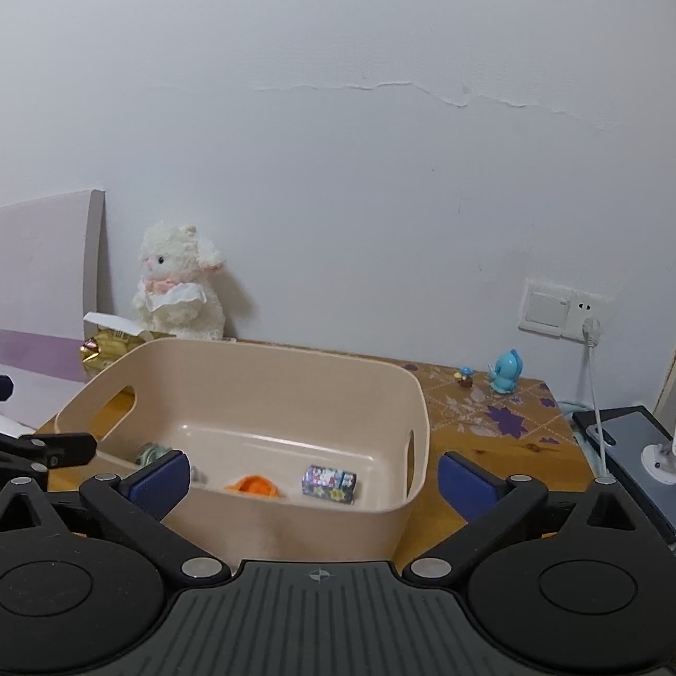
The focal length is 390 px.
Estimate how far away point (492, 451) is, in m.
0.450
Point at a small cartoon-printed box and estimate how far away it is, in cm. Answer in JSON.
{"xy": [322, 482], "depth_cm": 36.3}
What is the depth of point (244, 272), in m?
0.659
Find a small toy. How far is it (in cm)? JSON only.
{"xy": [504, 374], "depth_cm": 56.7}
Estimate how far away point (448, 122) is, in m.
0.486
